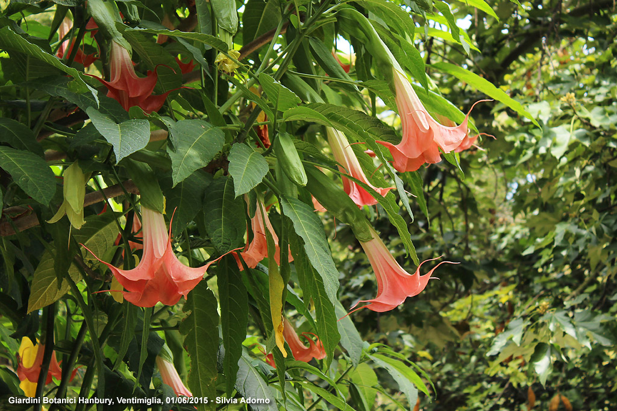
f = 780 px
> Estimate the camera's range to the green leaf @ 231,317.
116.6 cm
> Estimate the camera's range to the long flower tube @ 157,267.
99.1 cm
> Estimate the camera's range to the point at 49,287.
125.9 cm
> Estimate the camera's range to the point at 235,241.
104.0 cm
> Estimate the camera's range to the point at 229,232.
104.0 cm
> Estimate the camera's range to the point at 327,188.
111.2 cm
